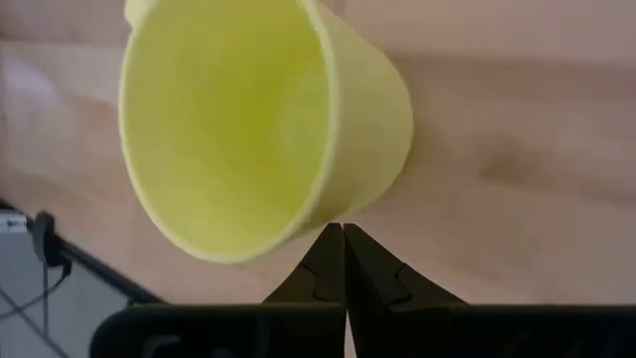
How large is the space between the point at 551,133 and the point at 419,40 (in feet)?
0.223

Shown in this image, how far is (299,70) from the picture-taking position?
14.4cm

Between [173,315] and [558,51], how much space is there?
0.156m

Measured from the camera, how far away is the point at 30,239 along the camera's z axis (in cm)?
37.7

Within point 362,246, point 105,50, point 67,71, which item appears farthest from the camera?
point 67,71

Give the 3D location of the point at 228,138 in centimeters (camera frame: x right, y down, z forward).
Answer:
(-3.9, -1.7, 13.7)

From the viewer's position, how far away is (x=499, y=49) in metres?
0.134

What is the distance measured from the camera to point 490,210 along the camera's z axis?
0.460 ft

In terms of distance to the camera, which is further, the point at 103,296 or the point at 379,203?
the point at 103,296

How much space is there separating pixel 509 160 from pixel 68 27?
366 mm

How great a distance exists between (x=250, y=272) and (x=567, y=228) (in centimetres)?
17.1

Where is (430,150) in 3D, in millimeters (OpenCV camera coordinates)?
(52, -13, 150)

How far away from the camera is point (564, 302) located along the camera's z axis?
0.425 feet

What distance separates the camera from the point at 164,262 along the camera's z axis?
25.5cm

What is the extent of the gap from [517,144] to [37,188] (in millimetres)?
454

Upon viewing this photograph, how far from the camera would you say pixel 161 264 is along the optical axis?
25.7cm

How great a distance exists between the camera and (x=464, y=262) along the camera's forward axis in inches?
5.77

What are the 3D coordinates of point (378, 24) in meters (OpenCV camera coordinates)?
(0.030, -0.075, 0.156)

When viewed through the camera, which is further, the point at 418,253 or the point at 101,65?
the point at 101,65

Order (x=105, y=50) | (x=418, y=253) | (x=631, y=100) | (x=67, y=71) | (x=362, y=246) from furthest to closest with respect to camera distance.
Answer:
(x=67, y=71), (x=105, y=50), (x=418, y=253), (x=631, y=100), (x=362, y=246)

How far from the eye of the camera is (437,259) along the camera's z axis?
15.2cm

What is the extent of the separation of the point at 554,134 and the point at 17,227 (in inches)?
20.90
